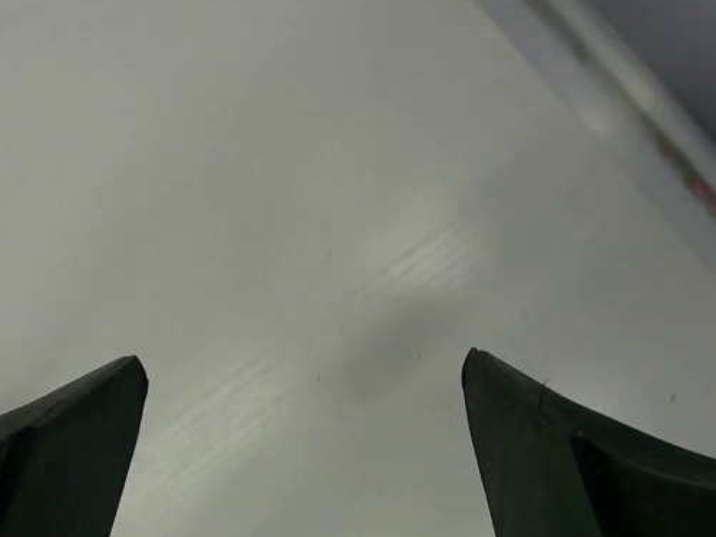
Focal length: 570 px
how far away is the raised rail seen at (636, 102) from the camera in this shot
30.3 cm

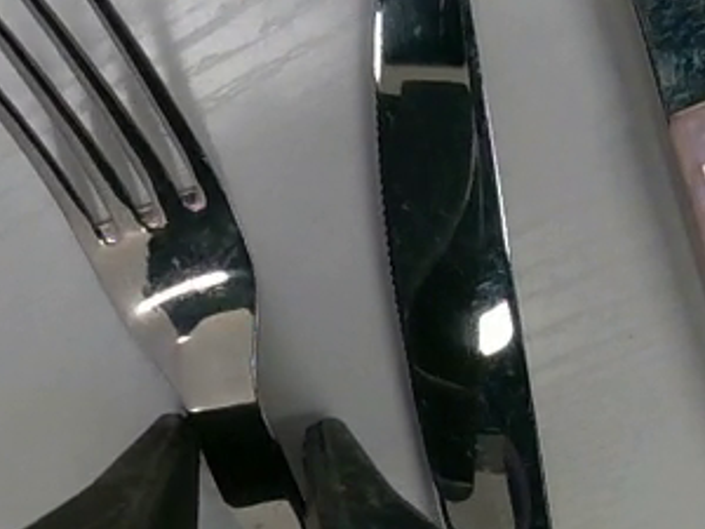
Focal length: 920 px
how far away is the knife seen at (461, 290) from the camera in this shot
13.6 cm

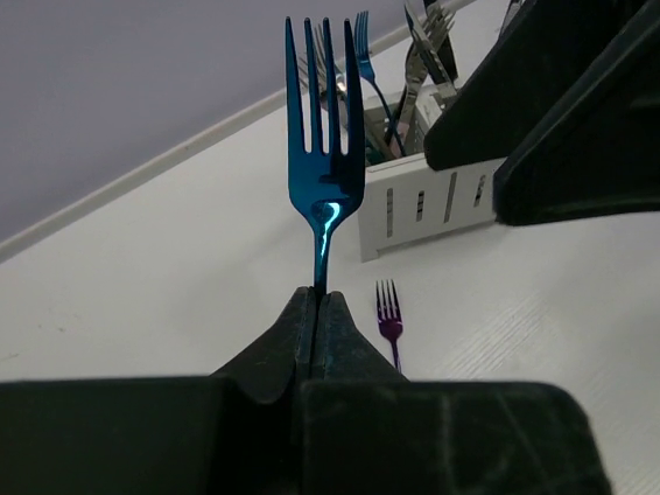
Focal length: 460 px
how far away is the blue fork seen at (324, 182) from the camera in this shot
13.8 cm

